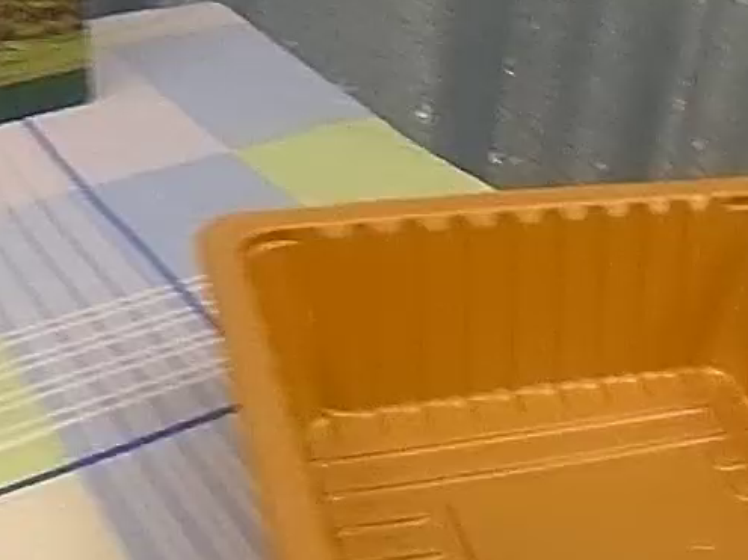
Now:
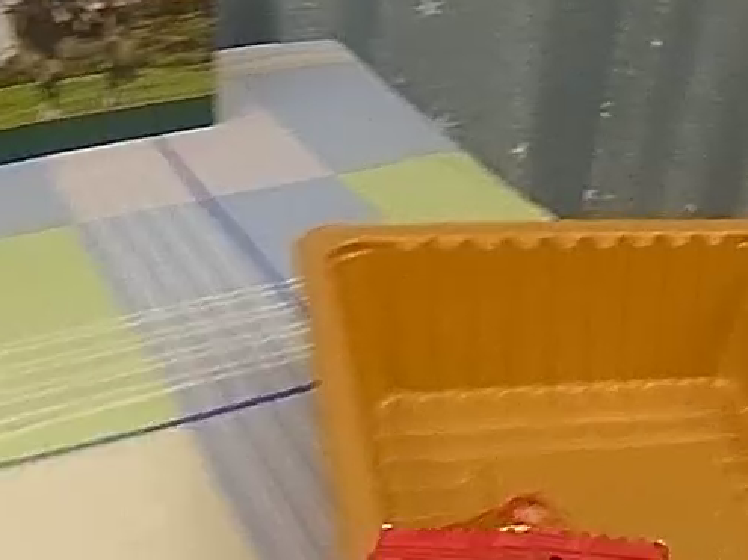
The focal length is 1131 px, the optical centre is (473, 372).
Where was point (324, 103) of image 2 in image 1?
[212, 71]
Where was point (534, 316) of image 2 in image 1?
[492, 308]
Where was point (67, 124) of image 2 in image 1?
out of view
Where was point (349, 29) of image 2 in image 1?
out of view
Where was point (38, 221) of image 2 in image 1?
out of view
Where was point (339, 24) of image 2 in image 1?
out of view
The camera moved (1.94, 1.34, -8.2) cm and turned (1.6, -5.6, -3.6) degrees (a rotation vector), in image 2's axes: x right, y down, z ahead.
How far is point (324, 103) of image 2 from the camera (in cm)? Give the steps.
In image 1: (212, 71)
Lens distortion: too large to triangulate
Depth ≈ 70.3 cm
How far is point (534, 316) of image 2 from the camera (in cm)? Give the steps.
In image 1: (492, 308)
Lens distortion: small
Without the rotation = (492, 308) rotated by (-1.6, 5.6, 3.6) degrees = (606, 344)
Shift in x = 606 − 534 = 72 px
Pixels from centre = 606 − 473 = 133 px
Depth = (focal length × move right − pixels from centre × move ahead) ÷ shift = (1131 × 1.94 − 133 × (-8.2)) ÷ 72 = (2194.14 − (-1090.6)) ÷ 72 = 3284.74 ÷ 72 = 45.6 cm
